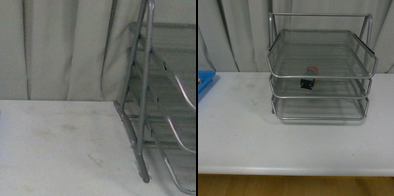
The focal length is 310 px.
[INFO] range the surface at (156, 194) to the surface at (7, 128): 308 mm
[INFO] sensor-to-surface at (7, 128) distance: 601 mm
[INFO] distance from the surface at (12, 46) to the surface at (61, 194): 341 mm
